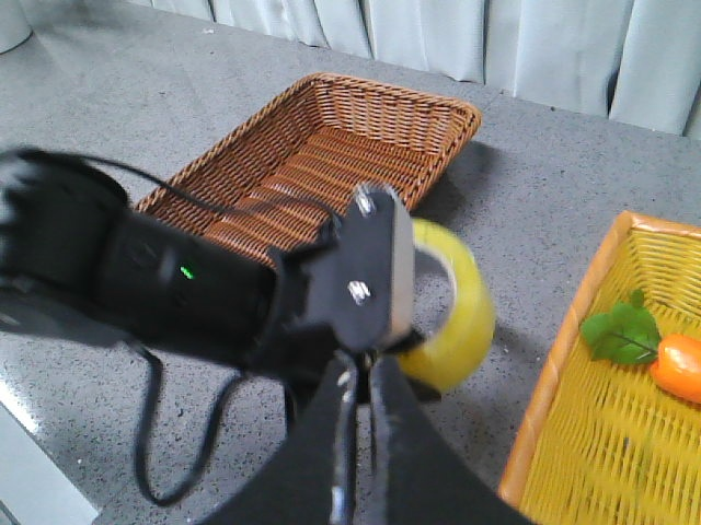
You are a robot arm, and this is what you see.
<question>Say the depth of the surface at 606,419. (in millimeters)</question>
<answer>371mm</answer>
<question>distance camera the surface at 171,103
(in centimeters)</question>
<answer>79.6cm</answer>
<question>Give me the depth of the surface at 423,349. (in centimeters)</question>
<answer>31.2cm</answer>
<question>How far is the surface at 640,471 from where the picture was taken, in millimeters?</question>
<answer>348mm</answer>
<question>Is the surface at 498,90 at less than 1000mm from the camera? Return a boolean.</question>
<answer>True</answer>
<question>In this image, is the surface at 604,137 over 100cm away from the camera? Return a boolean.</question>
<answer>False</answer>
